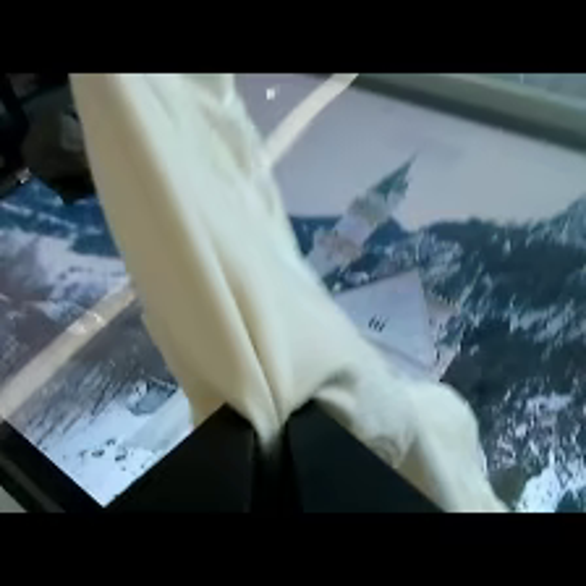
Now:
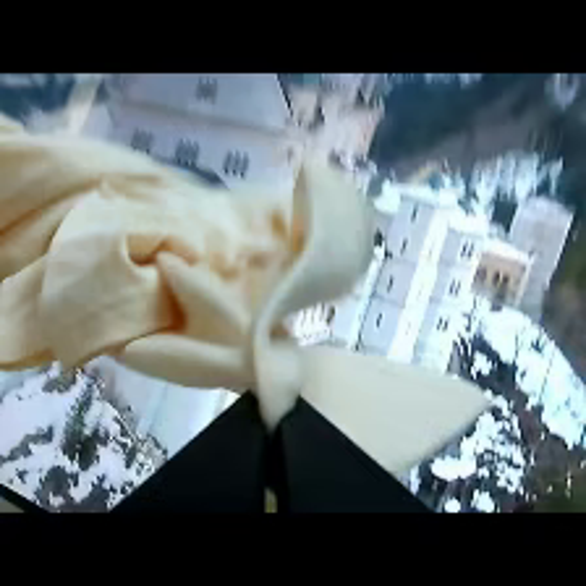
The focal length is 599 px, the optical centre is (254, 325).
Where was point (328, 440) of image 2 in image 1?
on the gripper
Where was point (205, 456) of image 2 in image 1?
on the gripper
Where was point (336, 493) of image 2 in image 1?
on the gripper
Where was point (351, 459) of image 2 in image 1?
on the gripper
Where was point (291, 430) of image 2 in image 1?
on the gripper
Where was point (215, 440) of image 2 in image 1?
on the gripper
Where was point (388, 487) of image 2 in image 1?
on the gripper
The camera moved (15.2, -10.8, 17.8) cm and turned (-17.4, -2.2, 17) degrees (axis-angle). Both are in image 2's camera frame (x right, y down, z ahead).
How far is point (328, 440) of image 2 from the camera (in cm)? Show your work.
In image 1: it moves with the camera, so can't triangulate
Depth ≈ 12.5 cm
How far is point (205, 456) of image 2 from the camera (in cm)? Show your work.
In image 1: it moves with the camera, so can't triangulate
Depth ≈ 11.8 cm
